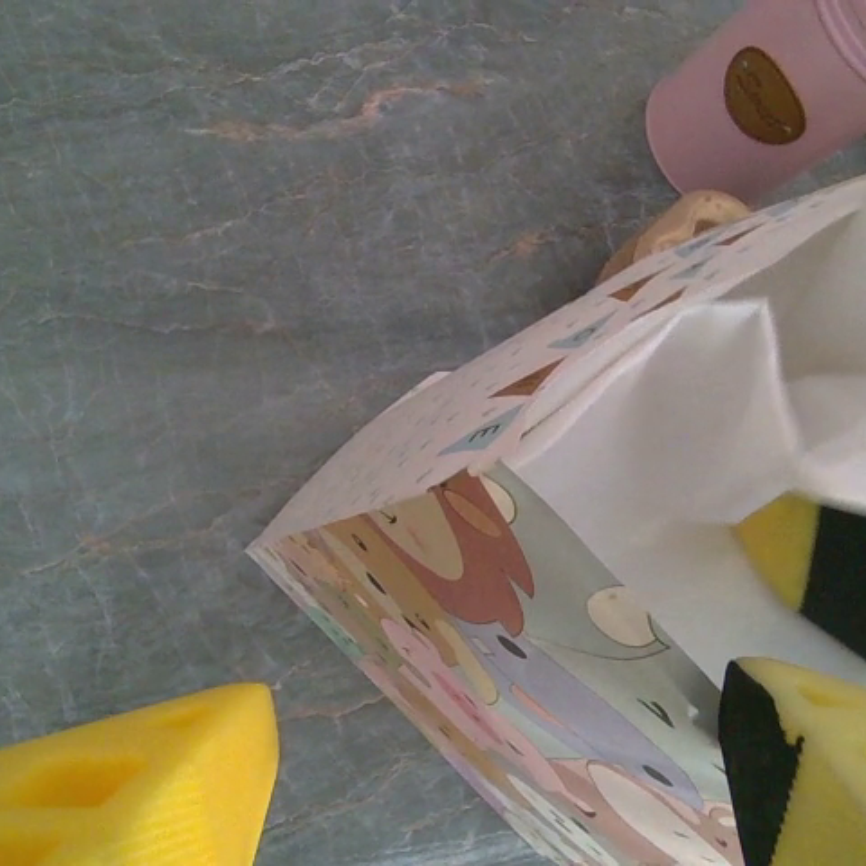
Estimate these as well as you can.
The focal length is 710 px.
For a straight-on approach to the cup at (796, 76), what lateral and vertical repositioning does the gripper need first? Measure in inches. Roughly is fine. Leave out the unit. Positive means right and down.
(6, -3)

Compute the distance along the gripper's forward axis from the finger tips to the cup at (796, 76). Measure in inches. Roughly is fine. Leave out the unit.
14

